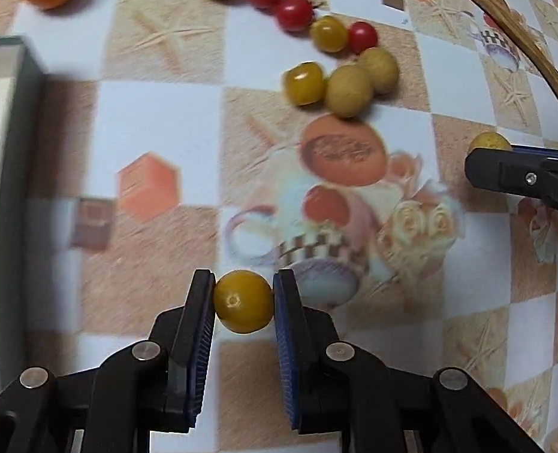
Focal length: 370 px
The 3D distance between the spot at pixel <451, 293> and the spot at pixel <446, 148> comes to 9.1 cm.
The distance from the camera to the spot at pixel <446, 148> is 21.8 cm.
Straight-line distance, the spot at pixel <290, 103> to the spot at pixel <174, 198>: 8.0 cm.
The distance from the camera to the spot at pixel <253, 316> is 11.5 cm.
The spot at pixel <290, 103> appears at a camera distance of 19.1 cm.
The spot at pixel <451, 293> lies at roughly 20.7 cm from the camera.
